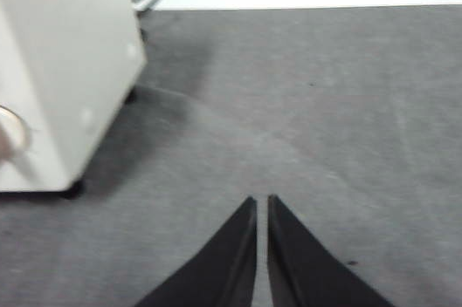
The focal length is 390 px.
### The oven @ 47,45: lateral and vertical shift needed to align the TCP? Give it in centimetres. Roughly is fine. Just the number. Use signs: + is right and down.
[-13, -2]

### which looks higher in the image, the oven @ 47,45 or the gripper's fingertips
the oven @ 47,45

